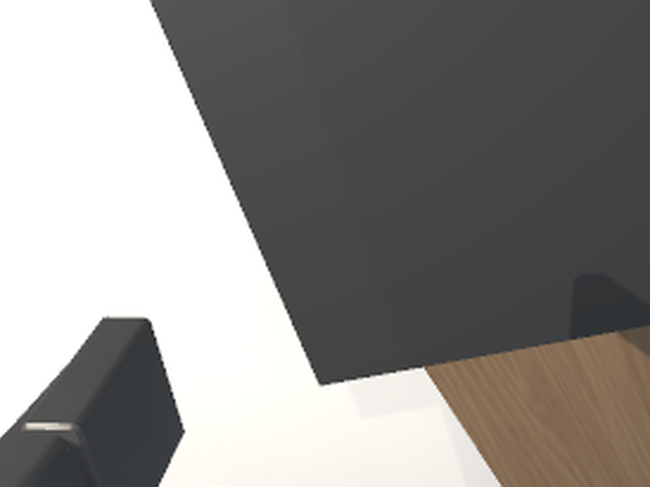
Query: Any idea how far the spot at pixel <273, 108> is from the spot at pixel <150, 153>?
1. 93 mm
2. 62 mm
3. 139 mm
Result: 2
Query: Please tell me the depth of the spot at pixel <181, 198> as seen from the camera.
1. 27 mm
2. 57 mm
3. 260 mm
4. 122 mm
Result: 3
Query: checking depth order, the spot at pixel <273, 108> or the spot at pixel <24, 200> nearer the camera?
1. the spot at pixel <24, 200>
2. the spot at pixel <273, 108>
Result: 2
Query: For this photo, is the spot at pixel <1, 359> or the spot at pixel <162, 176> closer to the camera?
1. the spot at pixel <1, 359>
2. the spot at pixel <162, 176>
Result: 2
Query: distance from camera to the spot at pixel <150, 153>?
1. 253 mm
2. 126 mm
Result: 1
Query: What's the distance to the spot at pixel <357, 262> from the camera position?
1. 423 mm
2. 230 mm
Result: 2
